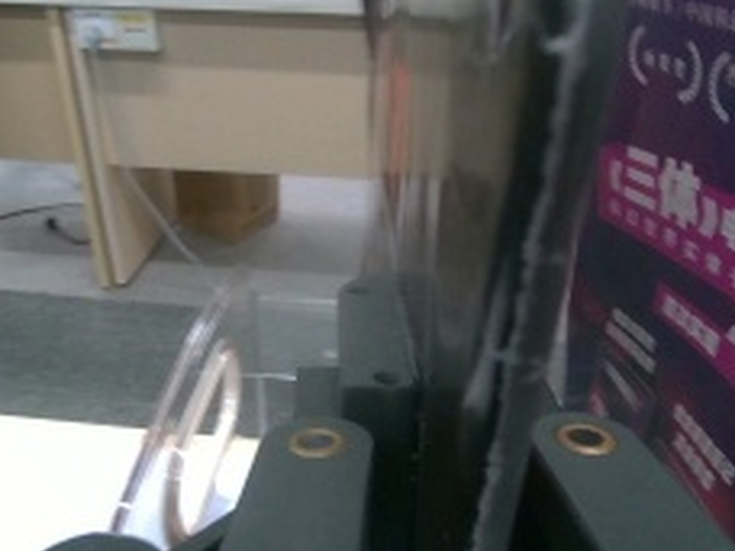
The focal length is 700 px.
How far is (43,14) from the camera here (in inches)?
54.90

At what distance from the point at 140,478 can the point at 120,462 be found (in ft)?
0.757

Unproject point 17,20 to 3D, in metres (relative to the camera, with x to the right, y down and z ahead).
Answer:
(-0.716, -0.521, 1.407)

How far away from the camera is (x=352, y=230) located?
2.005 m

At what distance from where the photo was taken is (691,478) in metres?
0.177

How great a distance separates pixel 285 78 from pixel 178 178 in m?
0.603

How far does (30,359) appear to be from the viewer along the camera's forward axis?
1.468 metres

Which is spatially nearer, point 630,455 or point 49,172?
point 630,455

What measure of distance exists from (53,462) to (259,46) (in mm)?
1145

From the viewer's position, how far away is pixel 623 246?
0.697 feet

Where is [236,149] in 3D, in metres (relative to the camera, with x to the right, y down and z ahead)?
(-0.284, -0.272, 1.513)

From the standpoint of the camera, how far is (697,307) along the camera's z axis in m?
0.176

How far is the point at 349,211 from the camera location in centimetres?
211.4

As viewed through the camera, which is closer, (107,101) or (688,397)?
(688,397)

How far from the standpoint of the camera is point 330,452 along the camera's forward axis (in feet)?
0.230

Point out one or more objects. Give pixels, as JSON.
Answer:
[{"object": "clear stand", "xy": [195, 426]}]

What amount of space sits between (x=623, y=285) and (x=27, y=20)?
1.511m

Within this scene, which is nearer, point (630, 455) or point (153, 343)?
point (630, 455)
